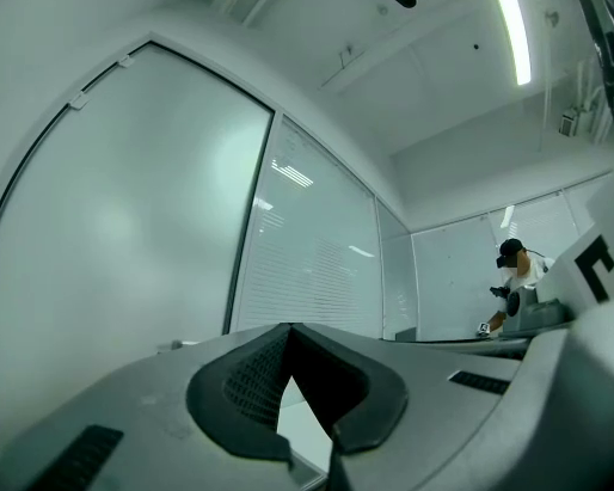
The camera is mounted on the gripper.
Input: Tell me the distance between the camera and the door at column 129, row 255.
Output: The door at column 129, row 255 sits about 15.8 inches away.
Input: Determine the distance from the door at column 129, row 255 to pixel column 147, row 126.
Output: Around 20.1 inches, point to point.
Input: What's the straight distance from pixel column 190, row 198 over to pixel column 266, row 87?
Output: Just about 38.7 inches.
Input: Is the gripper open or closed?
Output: It's unclear from this view, as no fingers can be clearly made out closing or spreading apart.
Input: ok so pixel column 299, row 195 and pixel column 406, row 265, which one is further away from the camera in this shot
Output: It would be pixel column 406, row 265.
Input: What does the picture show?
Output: A tilted, wide-angle view from a grey and black device shows a white room with glass partitions, a bright ceiling light and a person in a black cap and white top at the right.
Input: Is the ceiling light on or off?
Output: The ceiling light is on.
